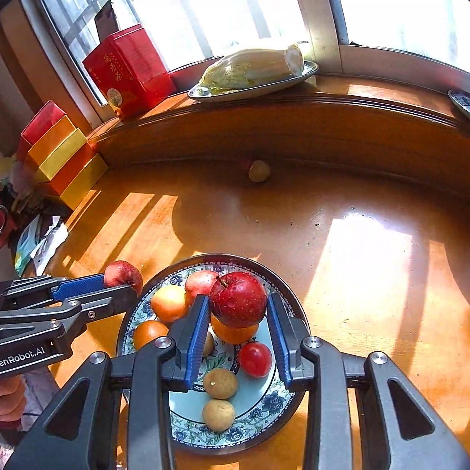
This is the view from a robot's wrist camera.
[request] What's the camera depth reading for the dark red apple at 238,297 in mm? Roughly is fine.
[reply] 108
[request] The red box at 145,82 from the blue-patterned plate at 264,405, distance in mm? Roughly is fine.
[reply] 499
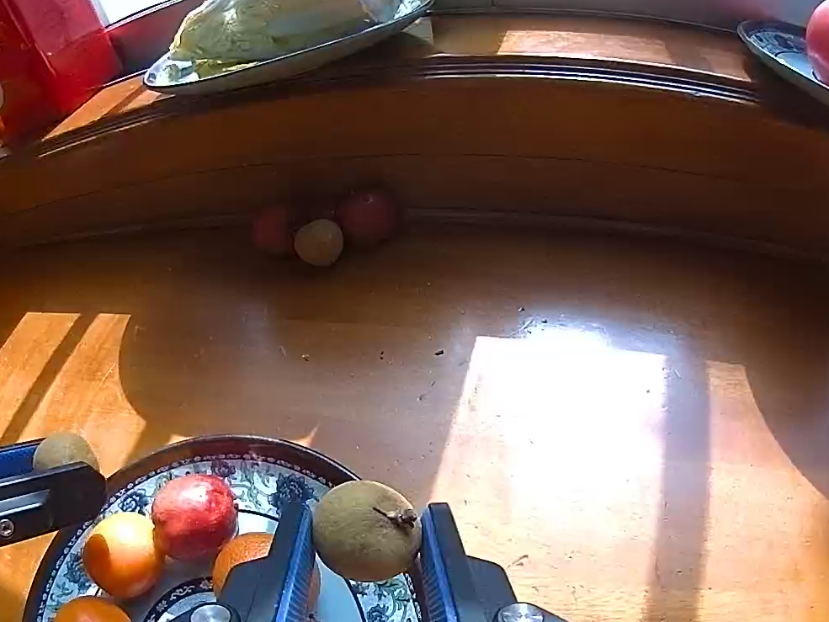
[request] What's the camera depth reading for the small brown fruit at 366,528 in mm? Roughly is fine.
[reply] 111
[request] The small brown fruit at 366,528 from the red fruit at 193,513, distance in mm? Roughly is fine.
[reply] 88
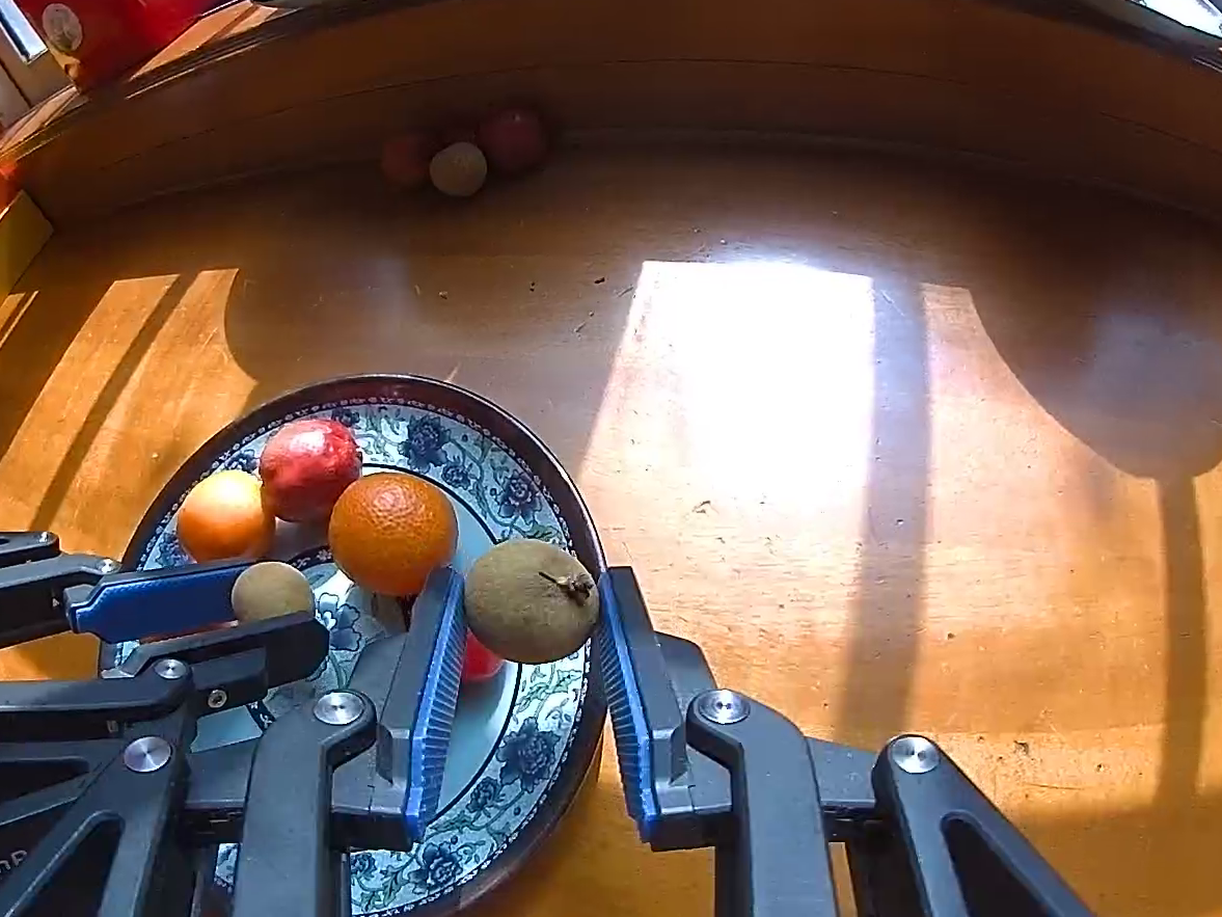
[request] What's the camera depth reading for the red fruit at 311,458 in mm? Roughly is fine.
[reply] 183
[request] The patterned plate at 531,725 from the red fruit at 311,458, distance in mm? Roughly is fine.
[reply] 99
